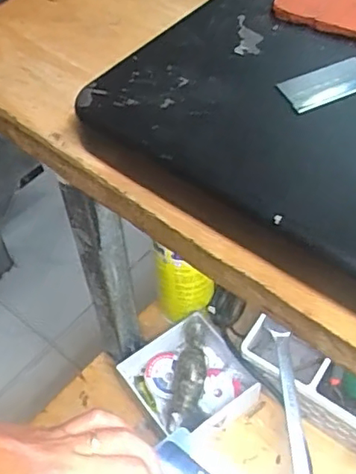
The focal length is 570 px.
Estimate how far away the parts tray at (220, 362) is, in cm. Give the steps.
Edges: (142, 406), (226, 344)
Real size ≈ 10.4 cm
Size in pixels = √((226 − 142)² + (406 − 344)²) = 104 px
Depth = focal length × real size / size in pixels = 570 × 10.4 / 104 = 57.0 cm
